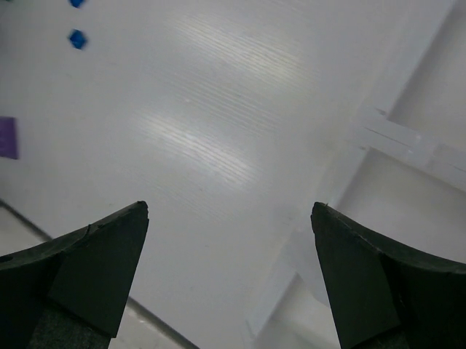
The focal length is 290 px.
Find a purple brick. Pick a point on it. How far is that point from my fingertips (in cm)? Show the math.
Where the fingertips would meet: at (228, 208), depth: about 14.9 cm
Purple brick: at (9, 145), depth: about 41.5 cm
Forward = object depth - fingertip depth = 41.5 - 14.9 = 26.6 cm
Right of the fingertips: about -33.2 cm
Down from the fingertips: about -5.8 cm
Straight-line distance = sqrt(forward^2 + right^2 + down^2) = sqrt(26.6^2 + (-33.2)^2 + (-5.8)^2) = 42.9 cm
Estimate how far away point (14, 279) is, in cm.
6.2
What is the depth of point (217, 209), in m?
0.326
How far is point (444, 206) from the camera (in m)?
0.248
